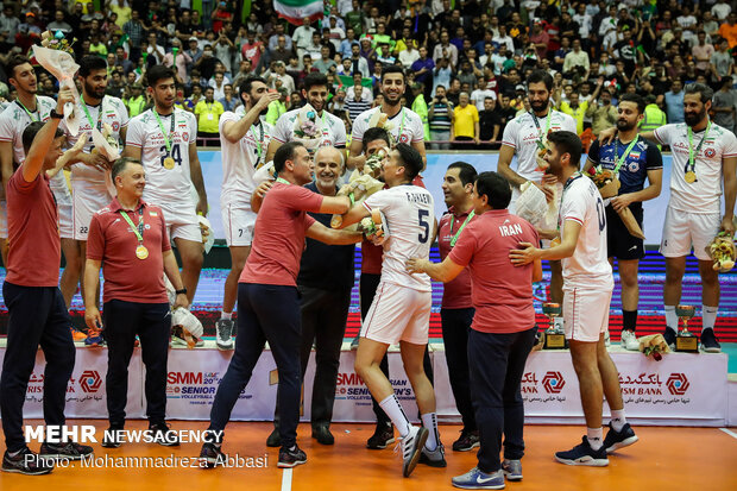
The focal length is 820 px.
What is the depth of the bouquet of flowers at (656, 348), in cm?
730.5
